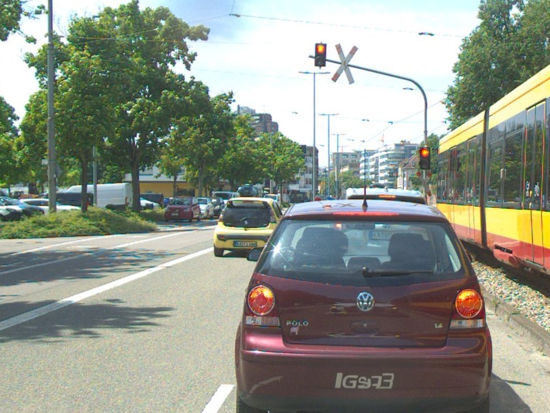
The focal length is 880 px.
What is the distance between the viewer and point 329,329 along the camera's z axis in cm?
515

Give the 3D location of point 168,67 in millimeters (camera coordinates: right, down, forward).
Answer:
(-6319, -7879, 53356)

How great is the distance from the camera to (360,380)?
5009 millimetres

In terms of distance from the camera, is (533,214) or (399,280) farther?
(533,214)

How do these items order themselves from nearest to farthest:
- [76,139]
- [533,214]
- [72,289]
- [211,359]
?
[211,359] < [533,214] < [72,289] < [76,139]

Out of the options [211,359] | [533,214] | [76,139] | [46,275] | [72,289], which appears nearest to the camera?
[211,359]

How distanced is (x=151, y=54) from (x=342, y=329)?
47.5m

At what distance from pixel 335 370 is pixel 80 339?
497cm

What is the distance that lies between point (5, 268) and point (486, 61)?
55.2 metres

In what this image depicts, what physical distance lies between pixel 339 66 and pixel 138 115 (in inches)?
880

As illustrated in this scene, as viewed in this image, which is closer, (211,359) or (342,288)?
(342,288)

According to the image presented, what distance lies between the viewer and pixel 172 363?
8.18m

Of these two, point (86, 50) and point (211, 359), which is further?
point (86, 50)

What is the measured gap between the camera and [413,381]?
16.6ft

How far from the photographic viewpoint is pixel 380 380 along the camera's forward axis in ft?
16.6

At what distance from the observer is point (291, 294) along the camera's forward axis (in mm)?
5204

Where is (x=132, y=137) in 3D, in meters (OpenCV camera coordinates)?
(-8.12, -3.80, 51.49)

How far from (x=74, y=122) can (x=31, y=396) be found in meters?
34.5

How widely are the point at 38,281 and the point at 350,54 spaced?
53.5 feet

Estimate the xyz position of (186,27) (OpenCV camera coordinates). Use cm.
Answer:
(-516, -1005, 5242)

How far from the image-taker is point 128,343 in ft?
30.4

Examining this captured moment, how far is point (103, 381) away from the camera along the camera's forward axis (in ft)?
24.1

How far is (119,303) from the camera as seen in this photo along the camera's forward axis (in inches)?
499
